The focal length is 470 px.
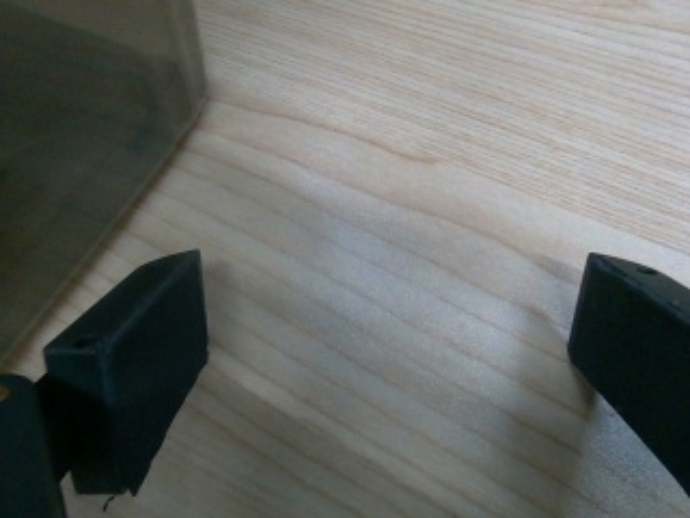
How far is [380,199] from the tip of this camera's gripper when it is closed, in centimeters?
2.3

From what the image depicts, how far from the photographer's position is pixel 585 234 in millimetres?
115

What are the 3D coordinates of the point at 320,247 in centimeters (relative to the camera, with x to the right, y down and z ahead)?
(-0.6, -0.3, 11.3)

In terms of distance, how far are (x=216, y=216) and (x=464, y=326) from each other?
6.5 centimetres

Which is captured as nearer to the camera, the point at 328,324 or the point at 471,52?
the point at 328,324

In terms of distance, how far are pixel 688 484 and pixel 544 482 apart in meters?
0.029

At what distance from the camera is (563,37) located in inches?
5.85

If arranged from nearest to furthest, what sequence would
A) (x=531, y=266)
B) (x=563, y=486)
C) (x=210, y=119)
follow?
(x=563, y=486) < (x=531, y=266) < (x=210, y=119)

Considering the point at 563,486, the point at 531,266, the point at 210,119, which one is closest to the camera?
the point at 563,486

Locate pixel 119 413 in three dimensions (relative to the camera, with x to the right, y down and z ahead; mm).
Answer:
(-29, 20, 61)

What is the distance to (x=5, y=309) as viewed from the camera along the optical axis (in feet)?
0.327

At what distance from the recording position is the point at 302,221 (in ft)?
0.382

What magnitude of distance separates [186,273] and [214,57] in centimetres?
9.0

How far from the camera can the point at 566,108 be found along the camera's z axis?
0.440 ft

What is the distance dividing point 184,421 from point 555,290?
86 mm

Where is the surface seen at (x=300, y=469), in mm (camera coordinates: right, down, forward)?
(-9, 41, 90)

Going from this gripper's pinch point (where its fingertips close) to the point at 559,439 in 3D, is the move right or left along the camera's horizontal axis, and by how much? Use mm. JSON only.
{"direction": "right", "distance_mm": 34}

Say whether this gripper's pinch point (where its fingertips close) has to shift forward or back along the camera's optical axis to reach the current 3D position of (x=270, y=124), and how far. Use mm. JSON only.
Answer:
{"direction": "forward", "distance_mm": 19}

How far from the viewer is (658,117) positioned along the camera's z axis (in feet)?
0.435

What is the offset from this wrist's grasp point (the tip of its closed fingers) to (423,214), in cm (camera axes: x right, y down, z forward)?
(1.1, -1.7, 0.5)

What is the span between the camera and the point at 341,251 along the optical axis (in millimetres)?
112

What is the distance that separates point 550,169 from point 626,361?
0.208ft

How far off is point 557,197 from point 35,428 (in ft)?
0.384

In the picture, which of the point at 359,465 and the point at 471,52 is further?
the point at 471,52

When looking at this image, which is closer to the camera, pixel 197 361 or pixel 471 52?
pixel 197 361

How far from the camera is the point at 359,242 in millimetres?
114

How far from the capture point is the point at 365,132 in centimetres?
13.0
